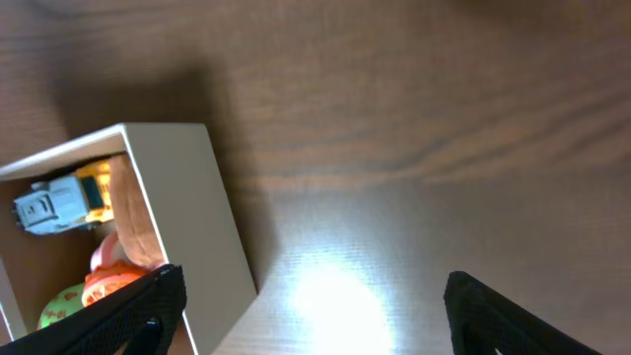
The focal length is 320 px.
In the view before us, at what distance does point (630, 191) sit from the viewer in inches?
9.50

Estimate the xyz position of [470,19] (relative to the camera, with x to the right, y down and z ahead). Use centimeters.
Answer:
(12.5, -12.4, 25.1)

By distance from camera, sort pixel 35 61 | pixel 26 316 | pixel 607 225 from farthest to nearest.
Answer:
pixel 35 61 > pixel 26 316 > pixel 607 225

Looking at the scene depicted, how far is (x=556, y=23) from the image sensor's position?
23.8 centimetres

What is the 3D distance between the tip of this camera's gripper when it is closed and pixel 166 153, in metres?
0.20

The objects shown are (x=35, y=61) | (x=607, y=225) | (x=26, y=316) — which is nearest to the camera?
(x=607, y=225)

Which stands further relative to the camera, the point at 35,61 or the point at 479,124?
the point at 35,61

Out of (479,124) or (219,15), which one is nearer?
(479,124)

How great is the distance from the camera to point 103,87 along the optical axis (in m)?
0.34

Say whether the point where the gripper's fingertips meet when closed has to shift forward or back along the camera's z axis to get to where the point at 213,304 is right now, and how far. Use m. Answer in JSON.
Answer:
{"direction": "forward", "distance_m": 0.165}

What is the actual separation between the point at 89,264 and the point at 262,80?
27.2cm

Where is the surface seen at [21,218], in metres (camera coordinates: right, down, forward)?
(-0.275, 0.040, 0.298)

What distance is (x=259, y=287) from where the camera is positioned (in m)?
0.33

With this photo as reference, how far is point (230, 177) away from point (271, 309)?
0.14m

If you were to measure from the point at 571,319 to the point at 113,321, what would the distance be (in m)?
0.34

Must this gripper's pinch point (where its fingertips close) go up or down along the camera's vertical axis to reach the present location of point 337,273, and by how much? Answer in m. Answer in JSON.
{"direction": "down", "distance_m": 0.059}

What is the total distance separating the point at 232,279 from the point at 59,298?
0.522 ft

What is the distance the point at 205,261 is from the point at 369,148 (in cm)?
17.0

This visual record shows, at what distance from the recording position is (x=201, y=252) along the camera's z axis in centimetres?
26.2

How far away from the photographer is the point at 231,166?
0.32 meters

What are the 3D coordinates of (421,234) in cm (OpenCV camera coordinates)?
(9.7, 5.1, 28.3)

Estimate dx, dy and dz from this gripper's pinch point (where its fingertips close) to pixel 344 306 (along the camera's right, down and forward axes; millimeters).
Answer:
(31, 91, 215)

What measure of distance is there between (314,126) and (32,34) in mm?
338

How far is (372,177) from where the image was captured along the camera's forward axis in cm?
28.7

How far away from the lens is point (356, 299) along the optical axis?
306 mm

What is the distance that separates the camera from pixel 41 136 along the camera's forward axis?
371mm
